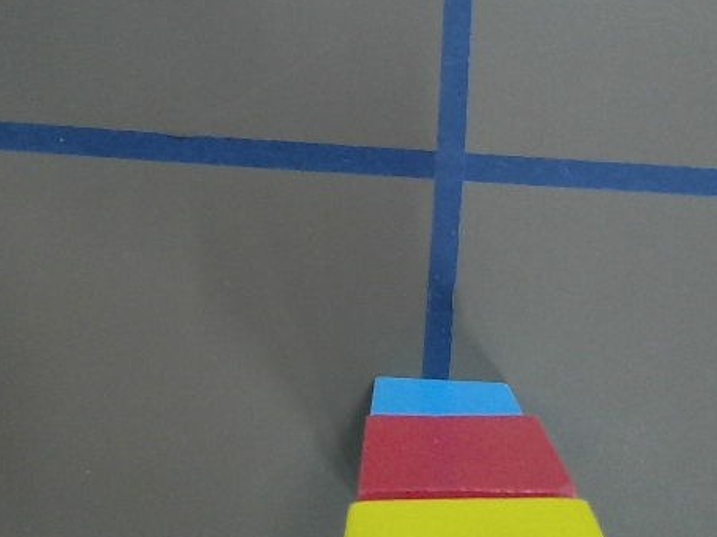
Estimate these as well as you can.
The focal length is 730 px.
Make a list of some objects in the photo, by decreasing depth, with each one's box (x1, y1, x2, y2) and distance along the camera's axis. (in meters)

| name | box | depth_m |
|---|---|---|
| blue block | [370, 376, 522, 416] | 0.247 |
| red block | [358, 416, 577, 501] | 0.184 |

